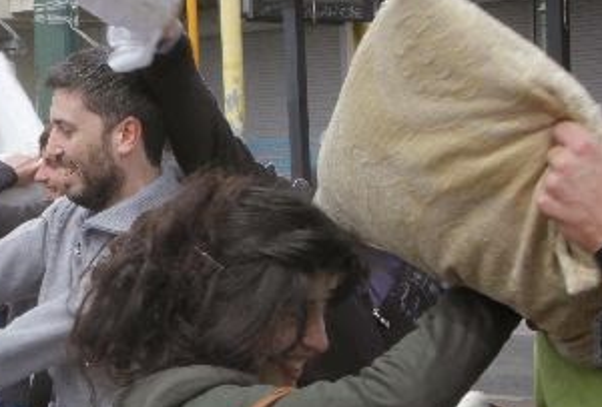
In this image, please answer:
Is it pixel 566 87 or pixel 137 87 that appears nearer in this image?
pixel 566 87

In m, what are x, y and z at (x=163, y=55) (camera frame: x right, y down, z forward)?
(-0.23, -0.25, 2.59)

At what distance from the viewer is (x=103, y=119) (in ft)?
9.65

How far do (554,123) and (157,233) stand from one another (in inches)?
28.0

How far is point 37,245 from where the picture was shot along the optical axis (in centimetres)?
322

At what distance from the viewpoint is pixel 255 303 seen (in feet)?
6.69

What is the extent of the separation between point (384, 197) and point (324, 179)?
13cm

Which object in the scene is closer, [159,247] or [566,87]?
[566,87]

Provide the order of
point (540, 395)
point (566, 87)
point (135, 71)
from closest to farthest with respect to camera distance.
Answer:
point (566, 87)
point (540, 395)
point (135, 71)

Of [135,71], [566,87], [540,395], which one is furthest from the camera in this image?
[135,71]

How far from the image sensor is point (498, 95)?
1.57m

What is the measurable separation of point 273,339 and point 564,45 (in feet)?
20.9

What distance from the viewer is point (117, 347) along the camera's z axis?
2060 mm

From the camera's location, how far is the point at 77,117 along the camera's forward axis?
2959 mm

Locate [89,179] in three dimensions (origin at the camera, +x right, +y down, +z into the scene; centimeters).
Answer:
(-40, -5, 292)

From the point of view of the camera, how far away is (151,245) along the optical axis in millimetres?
2094

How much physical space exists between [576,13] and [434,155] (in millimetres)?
23471

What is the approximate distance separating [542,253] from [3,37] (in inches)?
525

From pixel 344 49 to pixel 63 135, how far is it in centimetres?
2466

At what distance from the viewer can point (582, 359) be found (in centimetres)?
172

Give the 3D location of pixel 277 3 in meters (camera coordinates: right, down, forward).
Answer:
(-0.15, -1.29, 9.88)

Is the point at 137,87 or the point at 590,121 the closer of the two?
the point at 590,121

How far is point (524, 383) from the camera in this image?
9.15 m
